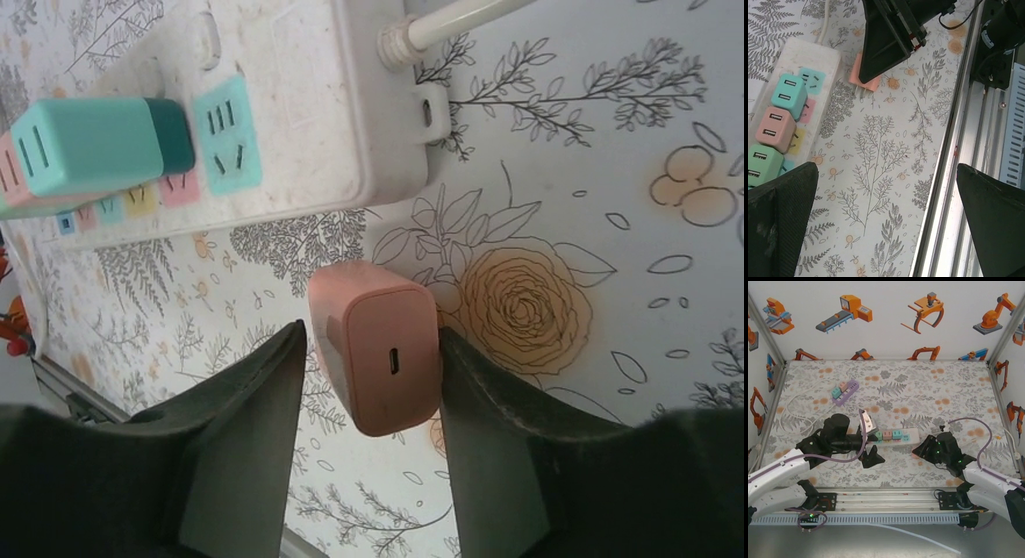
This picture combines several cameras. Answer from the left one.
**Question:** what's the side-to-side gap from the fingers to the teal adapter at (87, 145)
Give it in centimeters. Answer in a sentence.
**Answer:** The left/right gap between the gripper fingers and the teal adapter at (87, 145) measures 8.8 centimetres left.

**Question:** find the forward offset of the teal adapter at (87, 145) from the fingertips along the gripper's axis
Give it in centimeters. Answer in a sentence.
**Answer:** To be level with the teal adapter at (87, 145), the gripper must still advance 4.0 centimetres.

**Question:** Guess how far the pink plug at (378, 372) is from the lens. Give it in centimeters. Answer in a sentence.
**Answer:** The pink plug at (378, 372) sits 12.2 centimetres from the camera.

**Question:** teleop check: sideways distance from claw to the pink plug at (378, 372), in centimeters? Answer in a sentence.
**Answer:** The side offset from the fingertips to the pink plug at (378, 372) works out to 0.3 centimetres right.

